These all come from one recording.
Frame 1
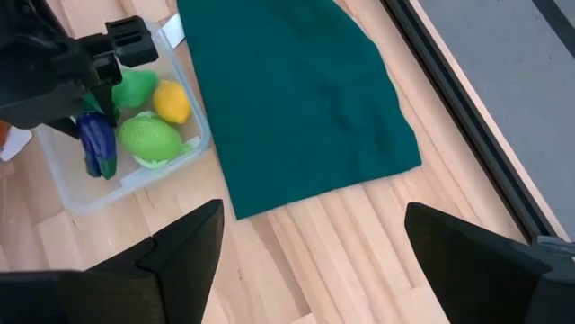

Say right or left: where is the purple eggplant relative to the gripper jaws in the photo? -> Left.
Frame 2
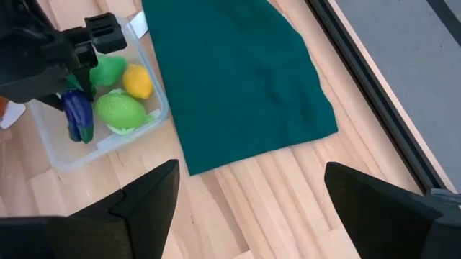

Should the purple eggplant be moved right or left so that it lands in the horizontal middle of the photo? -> Right.
